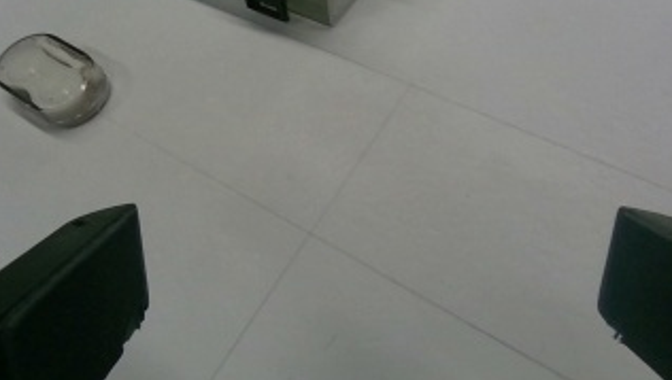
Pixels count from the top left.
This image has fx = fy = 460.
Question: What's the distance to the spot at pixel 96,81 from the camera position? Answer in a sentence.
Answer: The depth is 24.5 centimetres.

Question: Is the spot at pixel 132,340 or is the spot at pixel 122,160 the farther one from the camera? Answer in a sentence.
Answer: I think the spot at pixel 122,160.

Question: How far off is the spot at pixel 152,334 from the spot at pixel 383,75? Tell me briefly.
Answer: Around 16.5 centimetres, point to point.

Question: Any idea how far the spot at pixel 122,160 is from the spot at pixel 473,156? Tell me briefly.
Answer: Somewhere around 17.4 centimetres.

